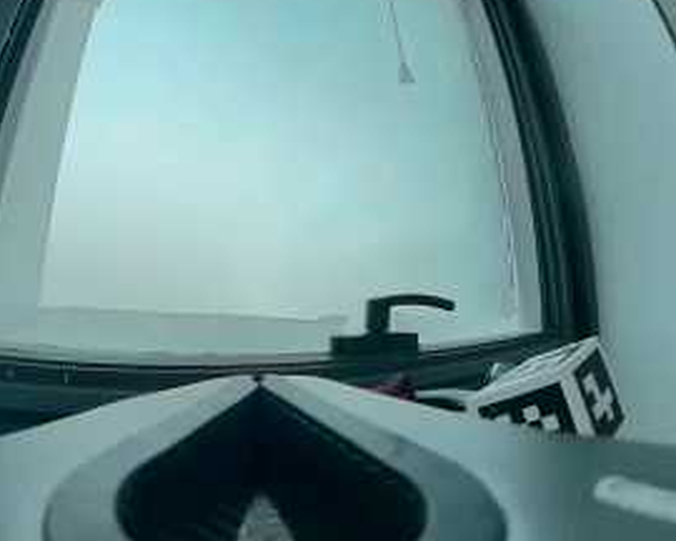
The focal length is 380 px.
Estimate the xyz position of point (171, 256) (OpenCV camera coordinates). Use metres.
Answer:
(-0.150, -0.009, 0.324)

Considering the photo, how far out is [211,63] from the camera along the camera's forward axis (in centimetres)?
36.0

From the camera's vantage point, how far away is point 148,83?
1.031ft

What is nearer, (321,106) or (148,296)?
(148,296)

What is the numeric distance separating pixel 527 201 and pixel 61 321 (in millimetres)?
732

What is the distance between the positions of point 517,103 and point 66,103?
0.760m

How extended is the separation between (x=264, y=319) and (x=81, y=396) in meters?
0.194

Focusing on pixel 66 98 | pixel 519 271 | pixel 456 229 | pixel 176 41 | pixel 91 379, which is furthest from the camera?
pixel 519 271

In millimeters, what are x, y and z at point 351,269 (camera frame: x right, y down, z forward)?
(17, -1, 455)

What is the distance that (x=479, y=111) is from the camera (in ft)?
2.321

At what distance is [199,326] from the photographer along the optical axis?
336mm

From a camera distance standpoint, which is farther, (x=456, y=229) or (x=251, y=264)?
(x=456, y=229)

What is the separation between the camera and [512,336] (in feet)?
2.006

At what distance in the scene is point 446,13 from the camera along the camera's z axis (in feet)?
2.296

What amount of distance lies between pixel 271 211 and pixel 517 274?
0.502 m

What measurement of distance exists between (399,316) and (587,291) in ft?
1.258

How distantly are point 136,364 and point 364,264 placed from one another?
0.942 feet

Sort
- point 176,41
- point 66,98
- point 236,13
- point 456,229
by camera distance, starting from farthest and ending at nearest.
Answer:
point 456,229, point 236,13, point 176,41, point 66,98

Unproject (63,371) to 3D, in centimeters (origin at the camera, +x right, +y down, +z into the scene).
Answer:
(-17.9, 7.7, 21.5)

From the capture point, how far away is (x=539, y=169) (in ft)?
2.195

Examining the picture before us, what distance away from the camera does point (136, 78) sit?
306mm

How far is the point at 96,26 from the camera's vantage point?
278 mm

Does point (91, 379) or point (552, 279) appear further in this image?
point (552, 279)
